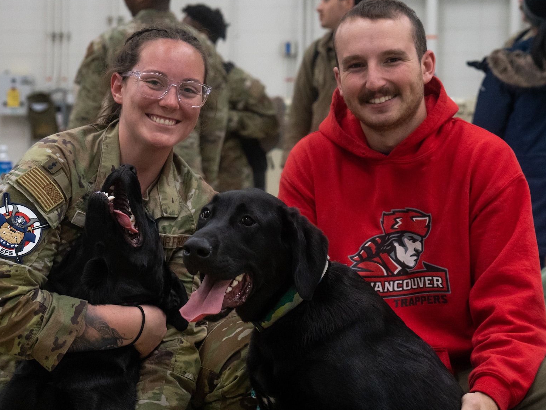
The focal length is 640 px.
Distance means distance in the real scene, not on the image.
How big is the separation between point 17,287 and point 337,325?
0.78m

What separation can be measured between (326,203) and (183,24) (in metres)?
1.33

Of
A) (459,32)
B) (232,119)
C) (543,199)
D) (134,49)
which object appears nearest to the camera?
(134,49)

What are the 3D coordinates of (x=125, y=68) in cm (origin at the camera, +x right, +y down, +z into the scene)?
(-44, -41, 190)

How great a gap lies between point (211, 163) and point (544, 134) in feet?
5.88

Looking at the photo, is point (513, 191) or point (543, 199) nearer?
point (513, 191)

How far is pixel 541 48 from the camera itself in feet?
10.3

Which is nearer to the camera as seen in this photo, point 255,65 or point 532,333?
point 532,333

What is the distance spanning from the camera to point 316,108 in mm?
3975

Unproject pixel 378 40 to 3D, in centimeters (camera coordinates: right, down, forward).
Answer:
(30, -46, 179)

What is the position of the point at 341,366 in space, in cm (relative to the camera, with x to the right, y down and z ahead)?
(15, 36, 146)

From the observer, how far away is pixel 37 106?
26.0 ft

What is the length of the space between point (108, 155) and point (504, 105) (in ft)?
7.39

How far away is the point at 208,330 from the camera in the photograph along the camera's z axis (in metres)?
2.11

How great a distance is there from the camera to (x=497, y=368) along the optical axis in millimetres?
1540

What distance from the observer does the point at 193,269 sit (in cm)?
141

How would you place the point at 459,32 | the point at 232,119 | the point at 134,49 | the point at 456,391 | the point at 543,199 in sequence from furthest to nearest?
the point at 459,32, the point at 232,119, the point at 543,199, the point at 134,49, the point at 456,391

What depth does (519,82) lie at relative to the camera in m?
3.20

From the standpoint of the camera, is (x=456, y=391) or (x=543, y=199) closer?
(x=456, y=391)

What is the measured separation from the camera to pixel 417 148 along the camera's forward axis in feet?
6.14

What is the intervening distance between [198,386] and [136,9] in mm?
2400

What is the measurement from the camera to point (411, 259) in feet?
5.96

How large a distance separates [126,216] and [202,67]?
551 millimetres
